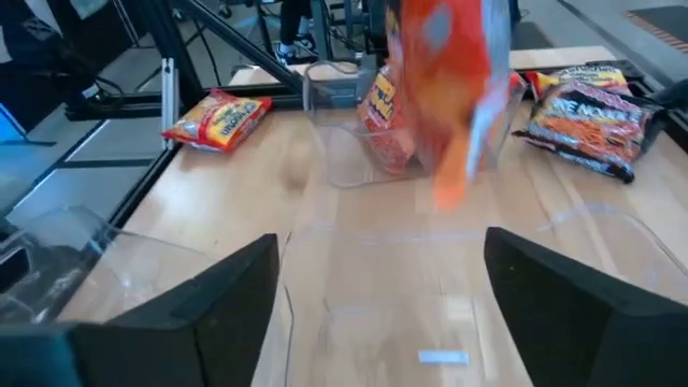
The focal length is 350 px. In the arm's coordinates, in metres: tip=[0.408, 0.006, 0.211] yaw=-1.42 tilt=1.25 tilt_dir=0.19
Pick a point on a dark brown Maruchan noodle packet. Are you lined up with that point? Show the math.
Dark brown Maruchan noodle packet: at (593, 124)
Where the gripper would land, going straight down: below the picture
Gap right in the picture ≈ 0.277 m
Gap up in the picture ≈ 0.307 m
Picture right, in the arm's axes = (cos(yaw), sin(yaw)) = (cos(-1.42), sin(-1.42)) = (0.150, -0.989)
Picture up, in the arm's axes = (-sin(yaw), cos(yaw)) = (0.989, 0.150)
Move = gap right * picture right + gap up * picture up = 0.277 * (0.150, -0.989) + 0.307 * (0.989, 0.150) = (0.345, -0.228) m
Target = tip + move = (0.408, 0.006) + (0.345, -0.228) = (0.753, -0.222) m
Length of the move = sqrt(0.345^2 + (-0.228)^2) = 0.414 m
Lined up (within 0.02 m)? 0.414 >= 0.02, so no
